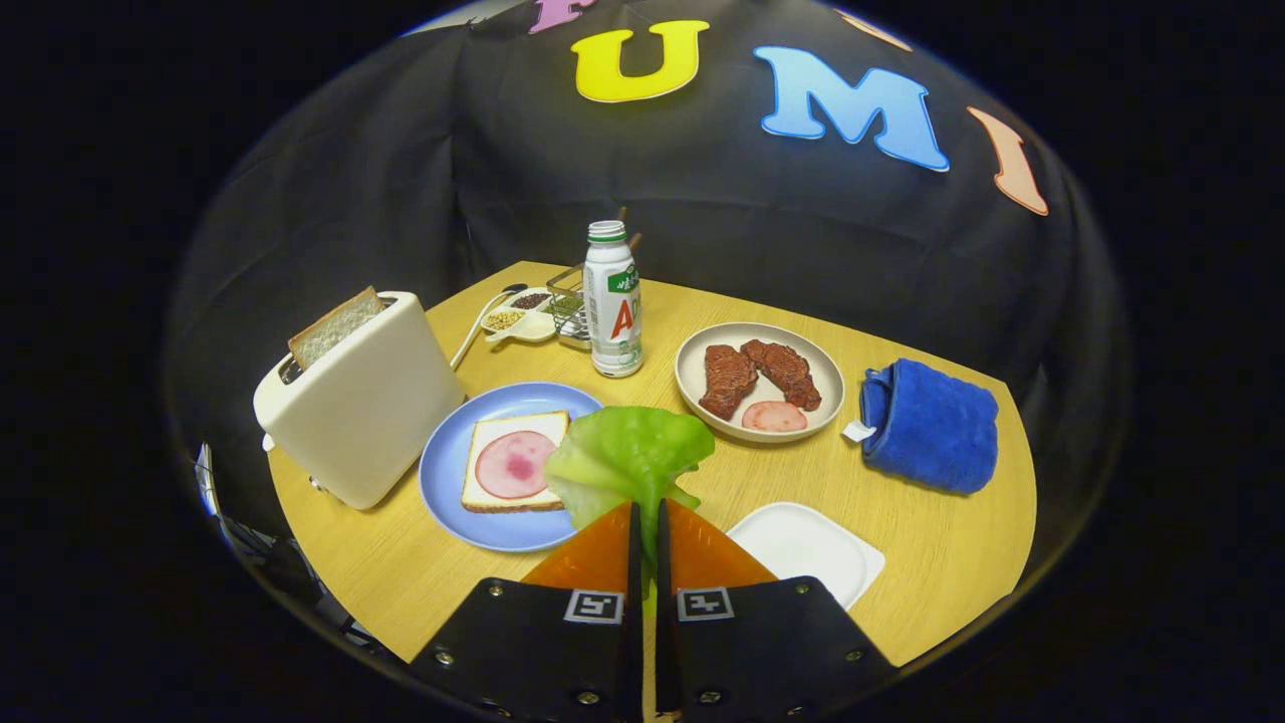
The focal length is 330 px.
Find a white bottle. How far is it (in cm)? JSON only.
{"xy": [612, 301], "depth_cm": 33.6}
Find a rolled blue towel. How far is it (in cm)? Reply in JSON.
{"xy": [931, 427], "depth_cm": 24.0}
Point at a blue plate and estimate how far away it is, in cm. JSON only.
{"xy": [449, 471], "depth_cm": 27.9}
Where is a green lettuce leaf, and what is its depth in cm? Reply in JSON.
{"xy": [624, 456], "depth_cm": 15.5}
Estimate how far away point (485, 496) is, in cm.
25.5
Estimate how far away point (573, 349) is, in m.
0.474
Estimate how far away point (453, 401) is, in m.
0.344
